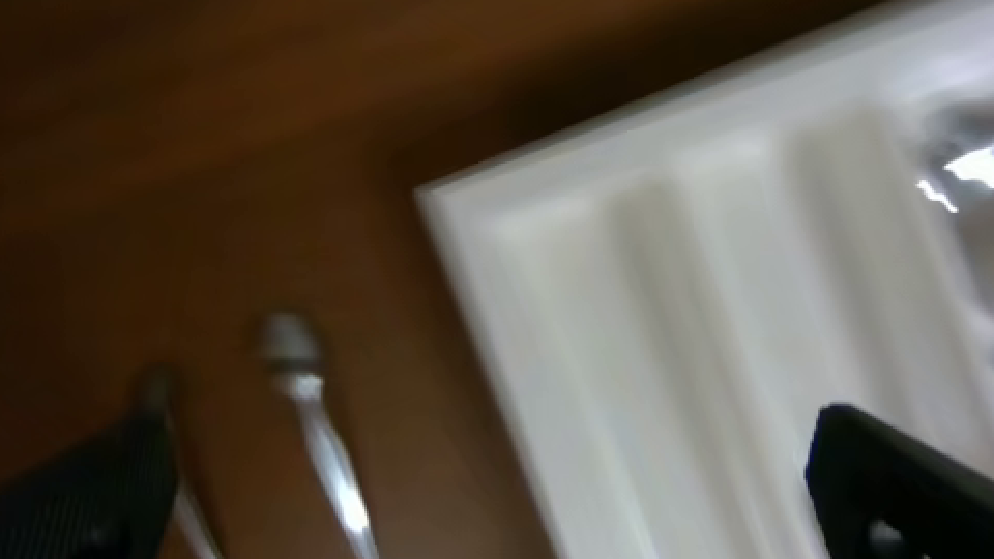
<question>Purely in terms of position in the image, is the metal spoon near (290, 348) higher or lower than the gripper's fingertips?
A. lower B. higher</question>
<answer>B. higher</answer>
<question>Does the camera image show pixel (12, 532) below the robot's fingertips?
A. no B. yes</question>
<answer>B. yes</answer>
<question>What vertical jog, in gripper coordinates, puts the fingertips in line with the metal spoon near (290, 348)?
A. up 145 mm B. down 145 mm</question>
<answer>B. down 145 mm</answer>
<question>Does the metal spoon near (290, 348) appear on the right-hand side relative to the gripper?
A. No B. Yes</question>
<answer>A. No</answer>
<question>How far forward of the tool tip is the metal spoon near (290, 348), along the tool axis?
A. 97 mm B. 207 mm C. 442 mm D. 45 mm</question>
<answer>B. 207 mm</answer>
